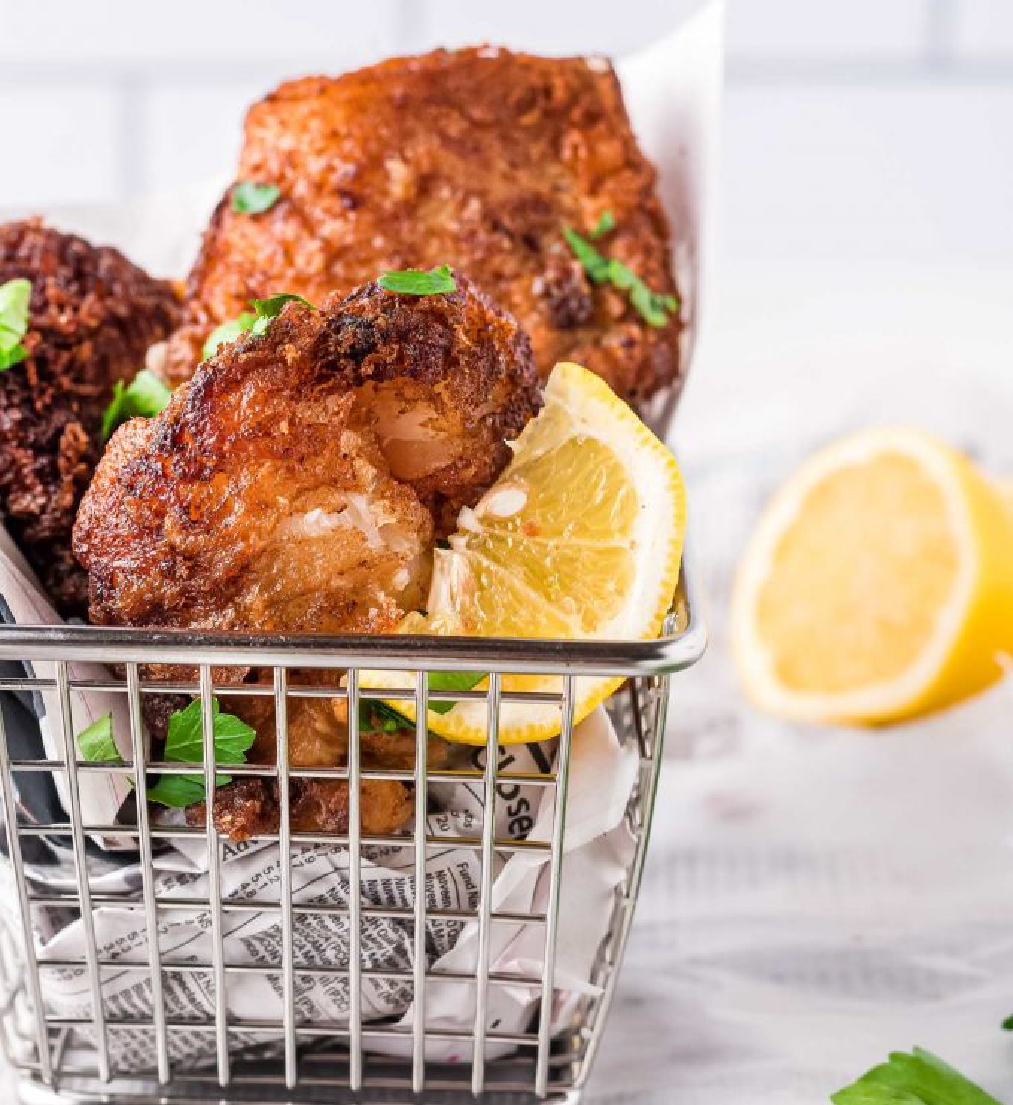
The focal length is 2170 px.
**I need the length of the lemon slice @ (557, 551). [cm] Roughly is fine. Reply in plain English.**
Looks like 6 centimeters.

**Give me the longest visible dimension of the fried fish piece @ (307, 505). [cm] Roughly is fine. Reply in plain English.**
Approximately 9 centimeters.

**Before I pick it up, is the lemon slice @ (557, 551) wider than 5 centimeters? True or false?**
false

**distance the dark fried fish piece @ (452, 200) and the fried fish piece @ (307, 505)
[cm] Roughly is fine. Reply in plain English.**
Approximately 10 centimeters.

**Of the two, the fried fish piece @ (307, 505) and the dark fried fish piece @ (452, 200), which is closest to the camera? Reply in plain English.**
Should be the fried fish piece.

